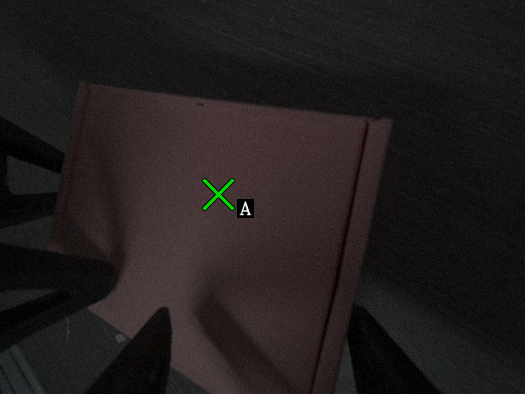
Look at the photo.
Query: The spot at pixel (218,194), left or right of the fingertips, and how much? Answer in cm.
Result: 1.5 cm to the left
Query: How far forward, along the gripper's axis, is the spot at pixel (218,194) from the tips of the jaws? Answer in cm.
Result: around 2.7 cm
